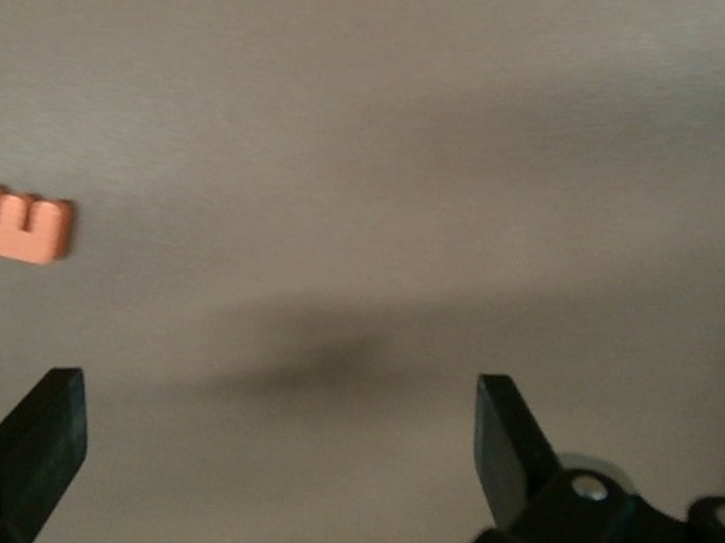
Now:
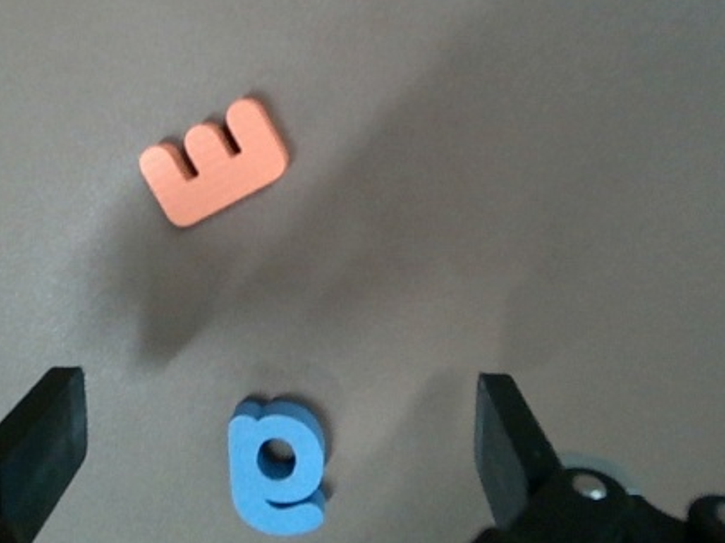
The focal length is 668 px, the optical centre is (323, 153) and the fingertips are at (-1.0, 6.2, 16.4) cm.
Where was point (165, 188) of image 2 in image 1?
out of view
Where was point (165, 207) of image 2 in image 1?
out of view
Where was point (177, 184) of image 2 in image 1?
out of view
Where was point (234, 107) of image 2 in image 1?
[46, 203]
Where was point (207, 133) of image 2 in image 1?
[16, 204]
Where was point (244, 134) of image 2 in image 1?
[39, 224]
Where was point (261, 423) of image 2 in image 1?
out of view
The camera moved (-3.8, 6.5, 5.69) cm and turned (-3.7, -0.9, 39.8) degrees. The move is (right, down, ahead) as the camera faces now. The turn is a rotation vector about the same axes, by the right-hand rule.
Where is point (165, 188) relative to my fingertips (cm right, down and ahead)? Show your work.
Match in image 1: out of view, so can't triangulate
Depth ≈ 15.7 cm
Right of the camera = (x - centre x) * depth / focal length = (165 - 323) * 15.7 / 668 = -3.7 cm
Down from the camera = (y - centre y) * depth / focal length = (188 - 153) * 15.7 / 668 = 0.8 cm
From the fingertips = (right, down, depth) - fingertips = (-3.7, 0.8, 15.7) - (-1.0, 6.2, 16.4) = (-2.7, -5.4, -0.7) cm
Between the fingers? no
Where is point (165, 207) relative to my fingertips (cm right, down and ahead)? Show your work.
Match in image 1: out of view, so can't triangulate
Depth ≈ 15.8 cm
Right of the camera = (x - centre x) * depth / focal length = (165 - 323) * 15.8 / 668 = -3.7 cm
Down from the camera = (y - centre y) * depth / focal length = (207 - 153) * 15.8 / 668 = 1.3 cm
From the fingertips = (right, down, depth) - fingertips = (-3.7, 1.3, 15.8) - (-1.0, 6.2, 16.4) = (-2.7, -4.9, -0.6) cm
Between the fingers? no
